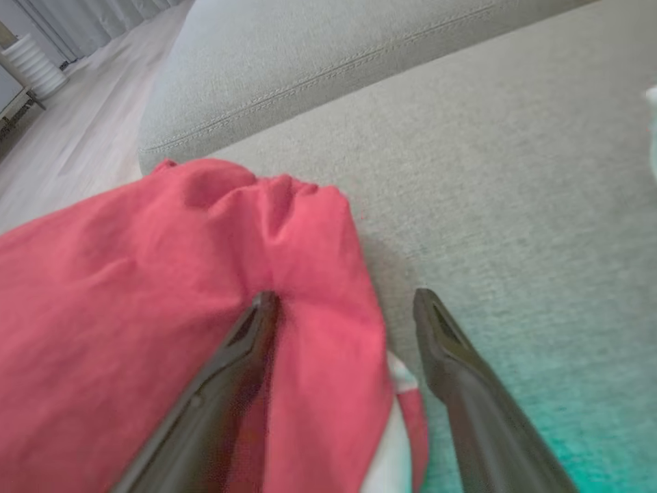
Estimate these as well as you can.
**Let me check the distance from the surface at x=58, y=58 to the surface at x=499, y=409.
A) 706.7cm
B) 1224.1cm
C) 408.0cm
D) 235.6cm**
C

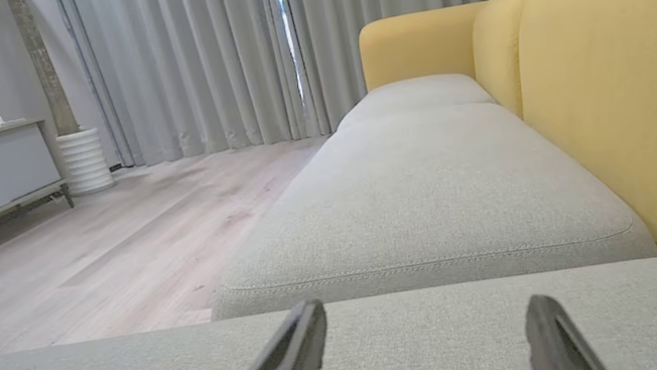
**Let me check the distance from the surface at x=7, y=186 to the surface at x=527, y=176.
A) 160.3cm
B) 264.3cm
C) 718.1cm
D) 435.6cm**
B

